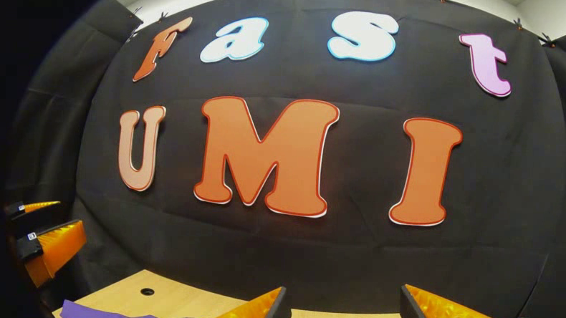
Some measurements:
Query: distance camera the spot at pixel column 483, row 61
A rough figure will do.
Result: 41 cm
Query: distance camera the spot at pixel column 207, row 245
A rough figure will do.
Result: 60 cm
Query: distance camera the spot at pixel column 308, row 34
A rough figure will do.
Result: 54 cm
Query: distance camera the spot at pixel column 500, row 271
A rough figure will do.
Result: 38 cm
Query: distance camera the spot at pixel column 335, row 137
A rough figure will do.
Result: 50 cm
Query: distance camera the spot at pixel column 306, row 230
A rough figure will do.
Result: 53 cm
